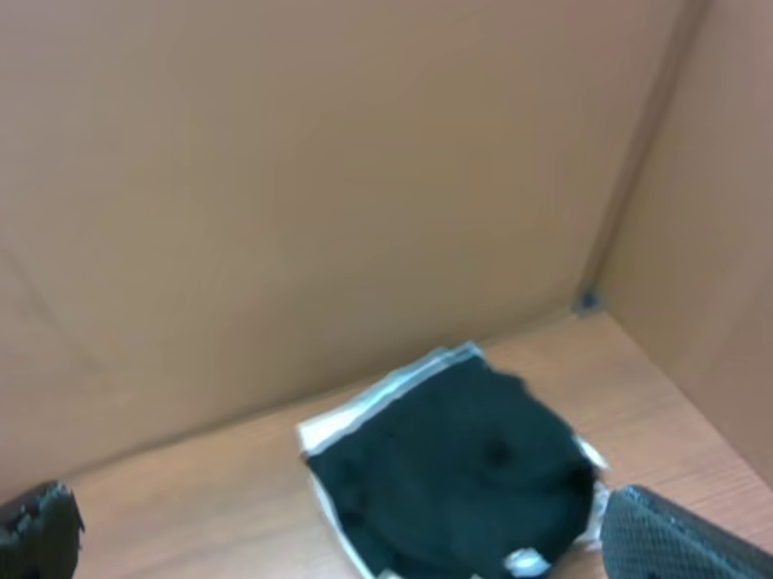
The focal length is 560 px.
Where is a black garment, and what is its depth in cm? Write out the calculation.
Pixel: (457, 481)
Endpoints: (364, 561), (568, 427)
Size in the image = sqrt((568 - 364)**2 + (561 - 427)**2) = 244 px
Physical size ~ 24.9 cm
Depth = focal length * physical size / size in the image = 560 * 24.9 / 244 = 57.1 cm
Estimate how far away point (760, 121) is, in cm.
51.0
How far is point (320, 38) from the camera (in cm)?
43.5
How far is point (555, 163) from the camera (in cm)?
61.7
